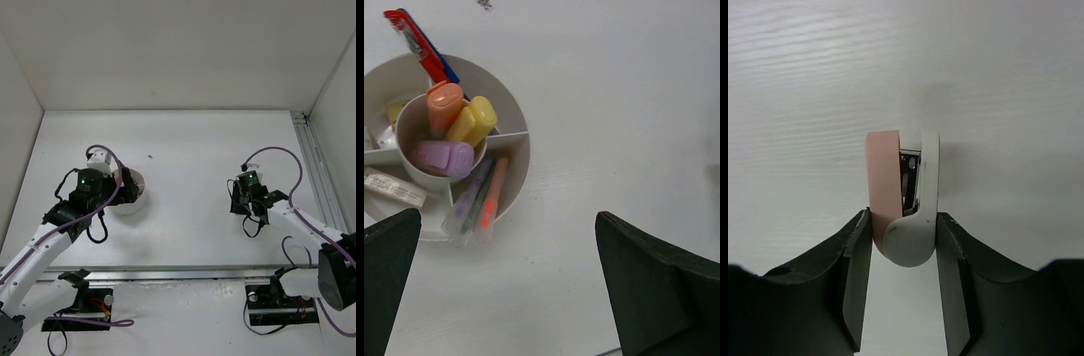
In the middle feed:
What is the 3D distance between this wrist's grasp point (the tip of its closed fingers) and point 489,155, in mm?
129

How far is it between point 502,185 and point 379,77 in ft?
0.428

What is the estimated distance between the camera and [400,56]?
0.682 ft

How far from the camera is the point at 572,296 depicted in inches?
13.37

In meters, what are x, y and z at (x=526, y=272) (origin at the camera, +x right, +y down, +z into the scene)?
(-0.017, 0.106, 0.323)

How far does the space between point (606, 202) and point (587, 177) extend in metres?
0.040

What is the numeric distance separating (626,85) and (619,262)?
1.136 ft

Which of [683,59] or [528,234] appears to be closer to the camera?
[528,234]

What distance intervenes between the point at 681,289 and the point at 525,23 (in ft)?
1.208

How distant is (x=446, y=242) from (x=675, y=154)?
33.3 cm

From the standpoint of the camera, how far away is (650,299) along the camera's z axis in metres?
0.090

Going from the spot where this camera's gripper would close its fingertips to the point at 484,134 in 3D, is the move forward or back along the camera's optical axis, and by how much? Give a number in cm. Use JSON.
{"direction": "forward", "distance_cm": 4.4}

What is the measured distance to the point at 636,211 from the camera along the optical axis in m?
0.390

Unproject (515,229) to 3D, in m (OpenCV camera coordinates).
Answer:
(-0.031, 0.058, 0.324)

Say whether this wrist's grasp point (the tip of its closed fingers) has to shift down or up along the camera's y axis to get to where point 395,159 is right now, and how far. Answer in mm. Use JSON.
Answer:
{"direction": "up", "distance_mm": 35}

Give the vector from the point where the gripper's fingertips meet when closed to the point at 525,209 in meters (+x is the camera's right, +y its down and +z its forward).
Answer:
(-0.001, 0.017, 0.184)

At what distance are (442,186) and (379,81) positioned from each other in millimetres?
97

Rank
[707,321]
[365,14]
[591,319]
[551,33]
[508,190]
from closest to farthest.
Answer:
1. [707,321]
2. [508,190]
3. [365,14]
4. [591,319]
5. [551,33]

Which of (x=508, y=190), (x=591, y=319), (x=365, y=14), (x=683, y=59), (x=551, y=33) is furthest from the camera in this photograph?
(x=683, y=59)

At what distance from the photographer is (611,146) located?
38.8 cm

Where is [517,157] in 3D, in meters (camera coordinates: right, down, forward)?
(-0.023, -0.019, 0.260)

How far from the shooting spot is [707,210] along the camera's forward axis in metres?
0.438

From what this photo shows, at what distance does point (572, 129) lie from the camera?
0.369 metres

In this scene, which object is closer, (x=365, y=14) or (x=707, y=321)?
(x=707, y=321)

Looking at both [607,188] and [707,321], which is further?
[607,188]

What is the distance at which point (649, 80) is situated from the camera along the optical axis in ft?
1.404

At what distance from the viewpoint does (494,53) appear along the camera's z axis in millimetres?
342
